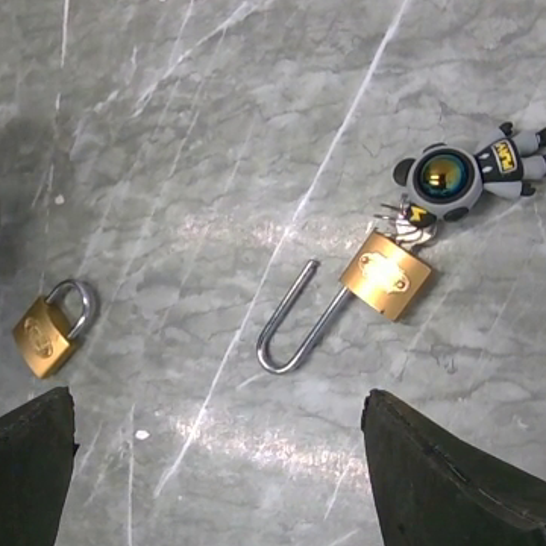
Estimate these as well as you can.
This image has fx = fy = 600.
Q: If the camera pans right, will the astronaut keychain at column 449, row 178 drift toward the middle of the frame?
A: yes
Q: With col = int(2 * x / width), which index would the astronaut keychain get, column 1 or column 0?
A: column 1
